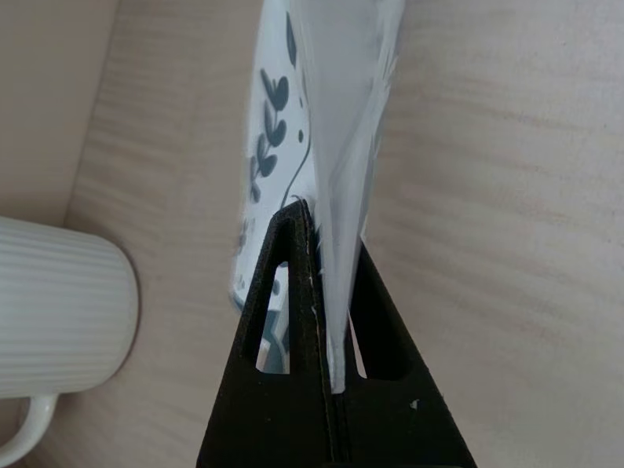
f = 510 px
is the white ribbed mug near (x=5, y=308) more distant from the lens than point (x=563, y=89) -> Yes
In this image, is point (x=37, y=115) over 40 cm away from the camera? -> No
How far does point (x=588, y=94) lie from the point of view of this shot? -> Roughly 18.8 cm
